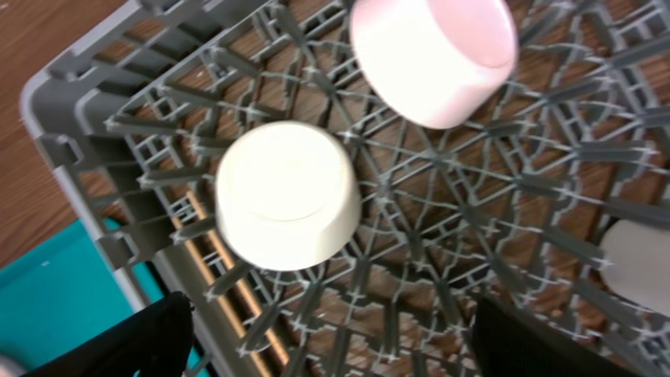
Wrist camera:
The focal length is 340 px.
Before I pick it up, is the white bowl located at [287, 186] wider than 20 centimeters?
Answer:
no
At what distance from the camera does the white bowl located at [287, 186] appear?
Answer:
approx. 23.6 centimeters
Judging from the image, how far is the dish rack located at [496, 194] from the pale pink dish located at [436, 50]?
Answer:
approx. 15.9 centimeters
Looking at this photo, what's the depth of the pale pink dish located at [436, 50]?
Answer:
approx. 19.2 centimeters
